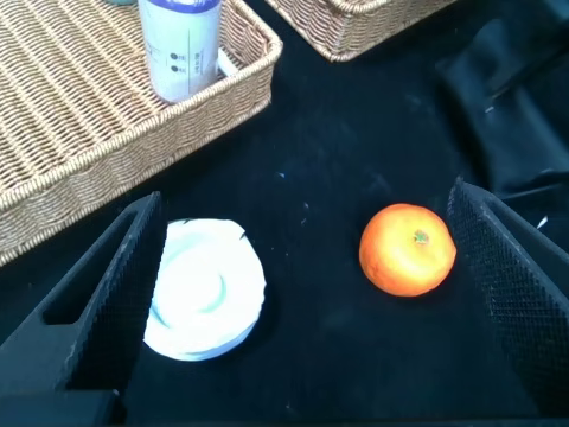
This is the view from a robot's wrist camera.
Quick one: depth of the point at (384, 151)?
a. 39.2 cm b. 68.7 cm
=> a
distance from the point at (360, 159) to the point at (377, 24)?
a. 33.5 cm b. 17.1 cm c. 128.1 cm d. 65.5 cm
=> b
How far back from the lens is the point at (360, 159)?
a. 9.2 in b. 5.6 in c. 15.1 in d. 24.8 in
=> c
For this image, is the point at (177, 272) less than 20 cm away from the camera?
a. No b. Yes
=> a
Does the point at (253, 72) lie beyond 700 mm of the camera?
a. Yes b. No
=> b
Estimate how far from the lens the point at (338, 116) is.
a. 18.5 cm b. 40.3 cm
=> b
